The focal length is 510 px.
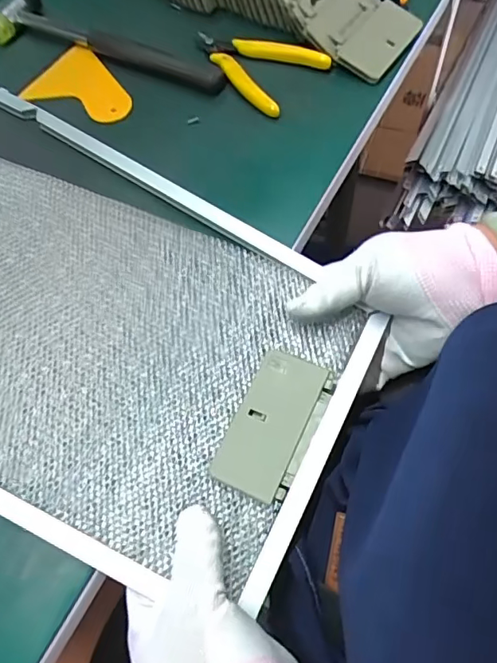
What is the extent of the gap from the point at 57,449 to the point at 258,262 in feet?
0.567

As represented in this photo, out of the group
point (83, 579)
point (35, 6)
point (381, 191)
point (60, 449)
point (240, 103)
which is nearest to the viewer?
point (83, 579)

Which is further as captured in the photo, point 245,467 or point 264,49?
point 264,49

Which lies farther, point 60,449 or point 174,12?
point 174,12

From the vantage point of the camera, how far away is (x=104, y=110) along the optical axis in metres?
0.431

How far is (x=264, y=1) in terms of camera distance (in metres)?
0.444

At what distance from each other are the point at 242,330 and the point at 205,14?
13.04 inches

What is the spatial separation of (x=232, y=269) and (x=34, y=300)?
0.137 m

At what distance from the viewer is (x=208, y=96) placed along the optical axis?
430 millimetres

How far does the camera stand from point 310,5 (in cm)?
43.0

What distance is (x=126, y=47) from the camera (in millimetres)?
450

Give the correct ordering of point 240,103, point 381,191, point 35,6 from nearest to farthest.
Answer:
point 240,103
point 35,6
point 381,191

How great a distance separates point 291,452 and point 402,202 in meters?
0.398

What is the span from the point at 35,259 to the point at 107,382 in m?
0.114

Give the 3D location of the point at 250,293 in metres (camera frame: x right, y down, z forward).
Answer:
(0.001, -0.025, 0.341)

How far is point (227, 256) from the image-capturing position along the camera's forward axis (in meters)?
0.351

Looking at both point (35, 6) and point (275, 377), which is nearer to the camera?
point (275, 377)

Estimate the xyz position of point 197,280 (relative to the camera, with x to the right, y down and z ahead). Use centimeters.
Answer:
(-3.5, -3.5, 34.9)

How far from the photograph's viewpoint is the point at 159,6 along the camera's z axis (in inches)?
19.59

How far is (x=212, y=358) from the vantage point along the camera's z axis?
325mm

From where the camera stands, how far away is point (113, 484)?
11.52 inches

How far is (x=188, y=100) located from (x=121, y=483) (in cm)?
31.7

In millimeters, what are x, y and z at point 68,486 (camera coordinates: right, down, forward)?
(-102, 88, 290)
